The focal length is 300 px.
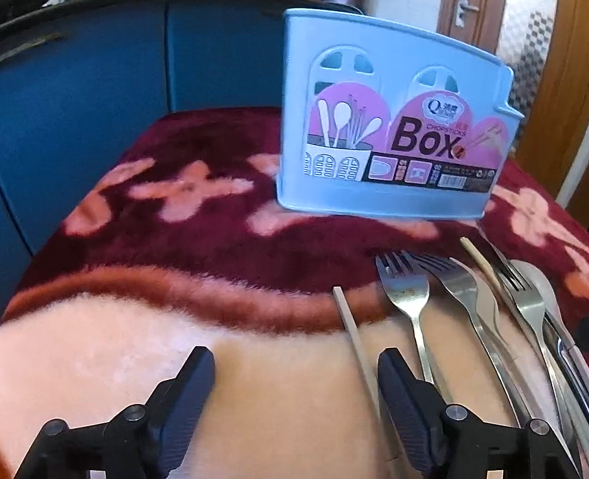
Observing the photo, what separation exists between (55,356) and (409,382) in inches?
6.05

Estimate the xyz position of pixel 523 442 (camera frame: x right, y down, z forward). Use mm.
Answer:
(61, 52, 49)

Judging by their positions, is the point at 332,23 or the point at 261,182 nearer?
the point at 332,23

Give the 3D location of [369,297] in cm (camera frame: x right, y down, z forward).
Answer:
(3.8, 2.9, 14.9)

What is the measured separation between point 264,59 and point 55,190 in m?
0.617

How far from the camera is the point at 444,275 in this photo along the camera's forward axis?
146 mm

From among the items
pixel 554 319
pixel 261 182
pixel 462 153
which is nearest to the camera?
pixel 554 319

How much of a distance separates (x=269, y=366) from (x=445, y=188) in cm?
18.7

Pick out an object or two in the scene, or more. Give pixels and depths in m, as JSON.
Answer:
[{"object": "single chopstick", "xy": [356, 334], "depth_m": 0.129}, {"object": "blue box", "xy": [396, 119], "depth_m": 0.176}, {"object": "blanket", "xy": [118, 354], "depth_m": 0.110}]

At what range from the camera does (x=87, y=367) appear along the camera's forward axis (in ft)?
0.336

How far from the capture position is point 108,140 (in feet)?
1.543

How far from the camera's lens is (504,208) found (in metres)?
0.255

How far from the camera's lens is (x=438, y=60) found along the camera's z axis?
149 millimetres

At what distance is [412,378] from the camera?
8.7 centimetres

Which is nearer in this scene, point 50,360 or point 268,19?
point 50,360

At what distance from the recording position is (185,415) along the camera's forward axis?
0.259ft

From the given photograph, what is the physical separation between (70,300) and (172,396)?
0.098 m

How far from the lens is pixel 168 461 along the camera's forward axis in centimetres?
6.0
